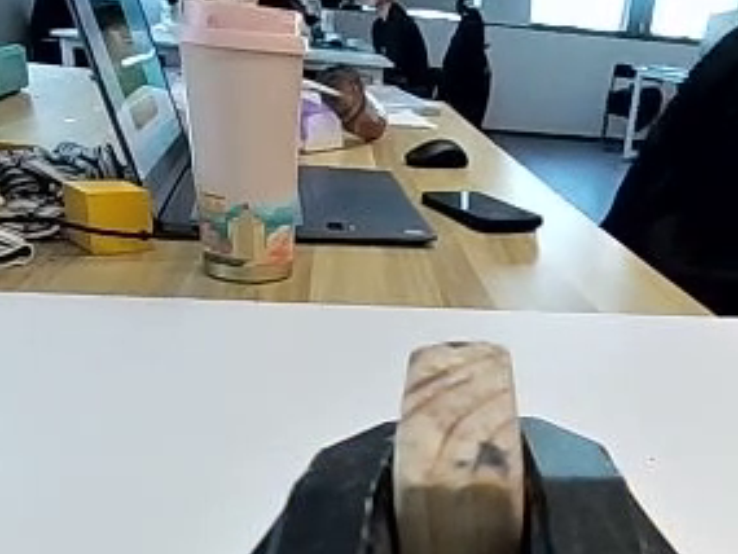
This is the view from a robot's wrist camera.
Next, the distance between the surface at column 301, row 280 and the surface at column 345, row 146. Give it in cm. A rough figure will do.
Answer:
~61 centimetres
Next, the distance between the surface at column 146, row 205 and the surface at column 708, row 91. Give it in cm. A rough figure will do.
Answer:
~71 centimetres
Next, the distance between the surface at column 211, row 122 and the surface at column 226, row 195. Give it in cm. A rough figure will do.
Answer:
~4 centimetres
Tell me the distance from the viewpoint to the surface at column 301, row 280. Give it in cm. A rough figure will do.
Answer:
~55 centimetres
